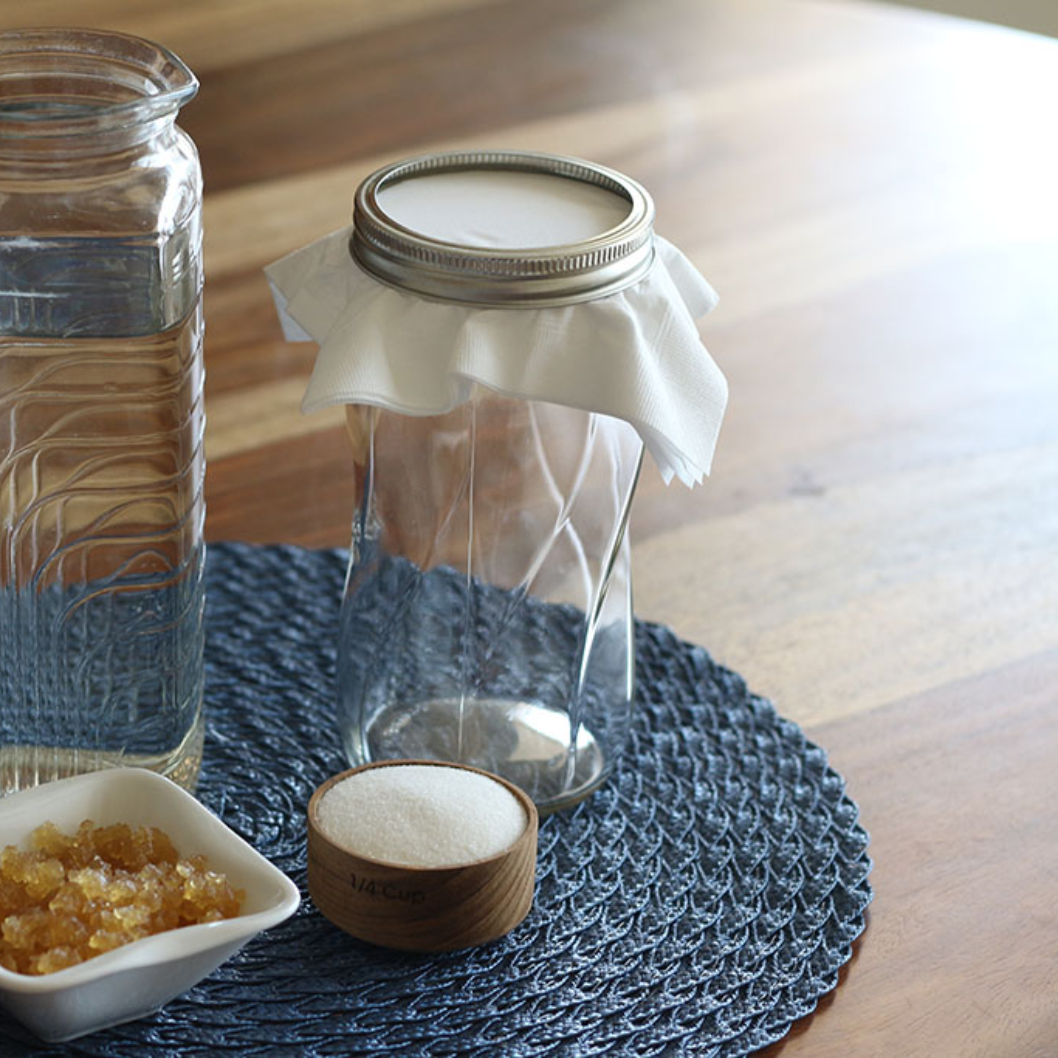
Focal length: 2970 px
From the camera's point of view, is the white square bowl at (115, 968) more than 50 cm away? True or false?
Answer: True
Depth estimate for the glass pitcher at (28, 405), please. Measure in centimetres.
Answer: 86.0 cm
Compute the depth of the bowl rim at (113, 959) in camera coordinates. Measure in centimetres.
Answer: 78.8 cm
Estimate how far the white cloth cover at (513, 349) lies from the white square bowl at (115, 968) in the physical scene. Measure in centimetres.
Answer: 20.9 cm
